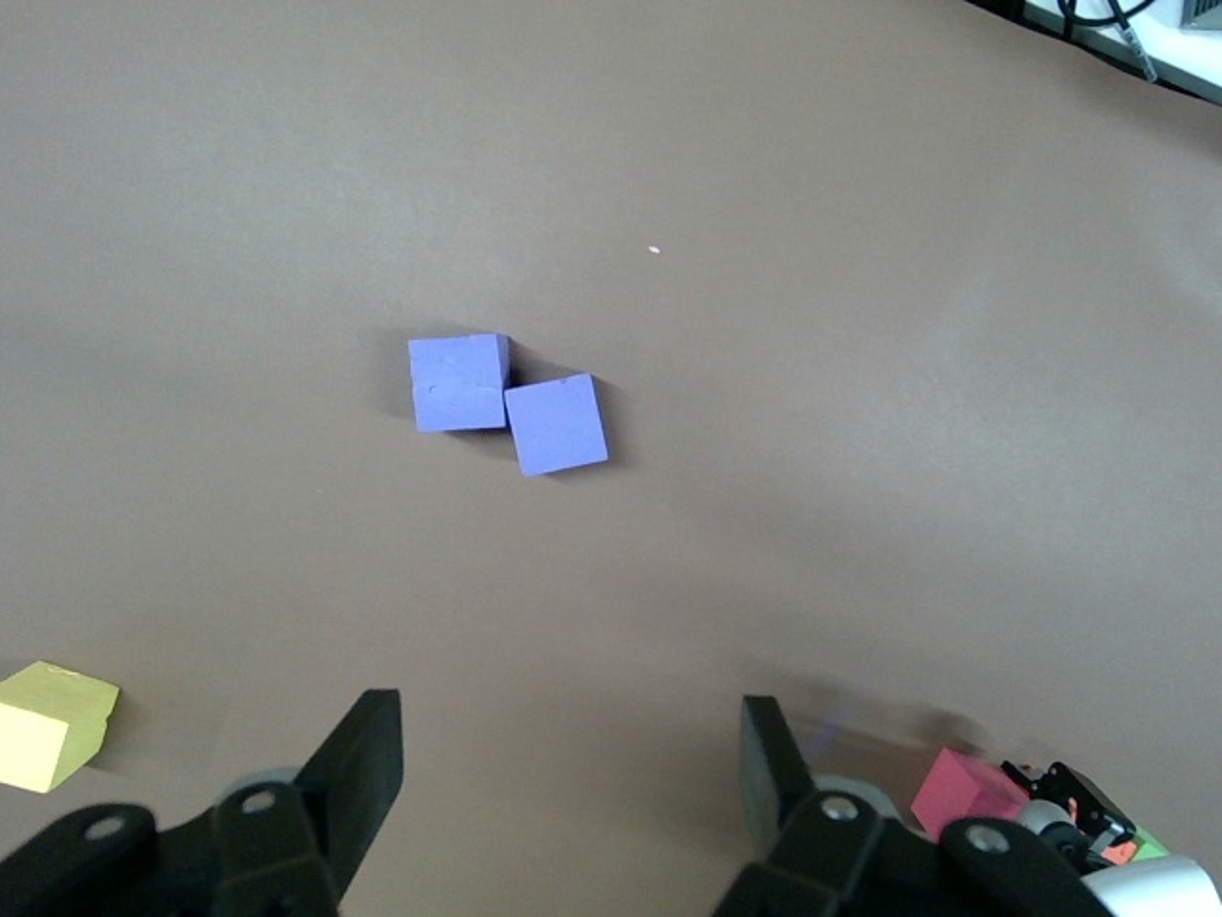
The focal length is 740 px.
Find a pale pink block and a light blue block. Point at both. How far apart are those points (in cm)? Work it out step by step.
Pale pink block: pixel (961, 788), depth ≈ 56.4 cm
Light blue block: pixel (461, 373), depth ≈ 48.7 cm
Gap in the image plane ≈ 47.9 cm
Depth gap = 56.4 − 48.7 = 7.7 cm
Distance = √(gap in the image plane² + depth gap²) = √(47.9² + 7.7²) = 48.5 cm
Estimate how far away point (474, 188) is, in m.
0.528
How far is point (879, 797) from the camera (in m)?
0.604
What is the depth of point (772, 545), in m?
0.576
